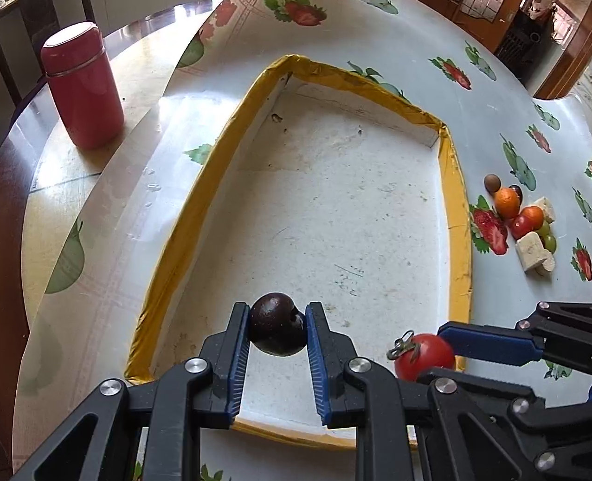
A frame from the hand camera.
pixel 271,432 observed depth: 4.2 inches
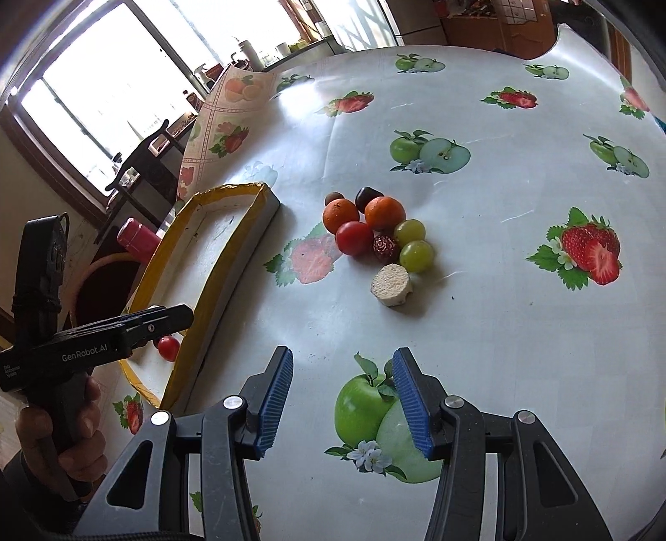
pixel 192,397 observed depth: 8.8 inches
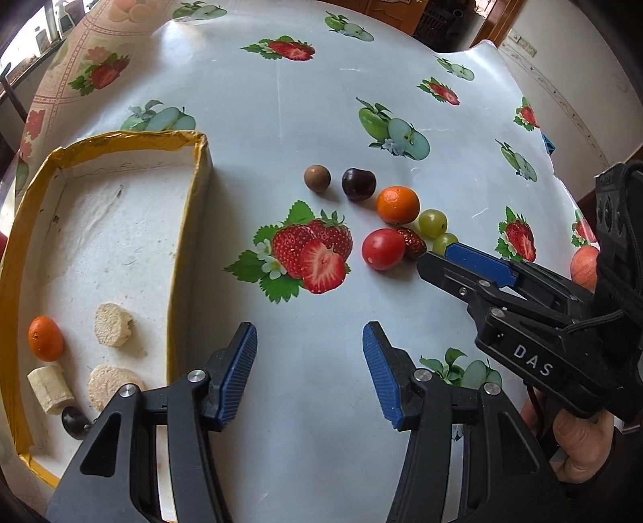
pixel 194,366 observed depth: 5.5 inches
